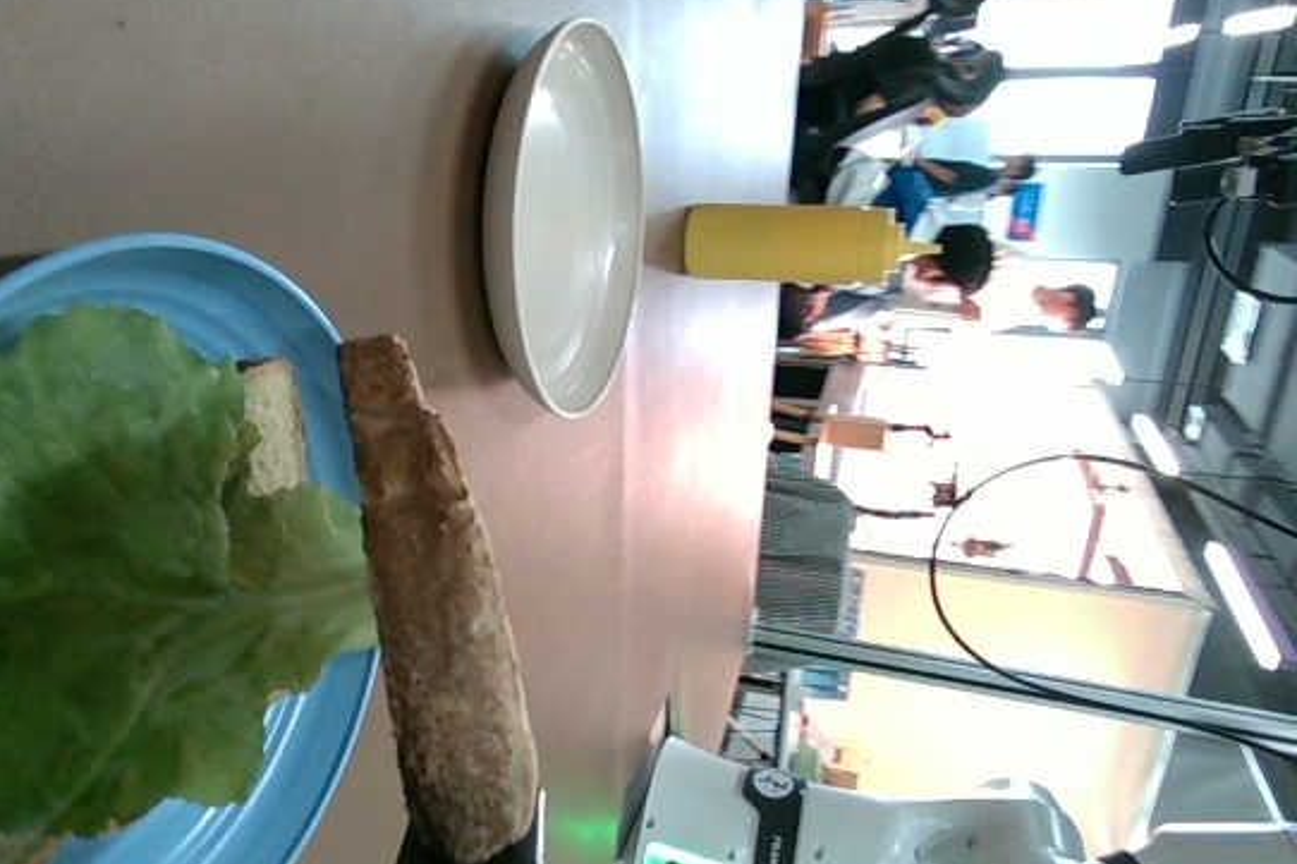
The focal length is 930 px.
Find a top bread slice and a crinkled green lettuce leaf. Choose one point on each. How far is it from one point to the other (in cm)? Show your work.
Top bread slice: pixel (443, 645), depth ≈ 12.7 cm
Crinkled green lettuce leaf: pixel (101, 566), depth ≈ 20.5 cm
Difference across the image ≈ 8.4 cm
Depth difference = 20.5 - 12.7 = 7.8 cm
Straight-line distance = √(difference across the image² + depth difference²) = √(8.4² + 7.8²) = 11.5 cm
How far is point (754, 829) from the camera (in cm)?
86.6
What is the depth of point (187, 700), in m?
0.233
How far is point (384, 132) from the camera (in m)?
0.348
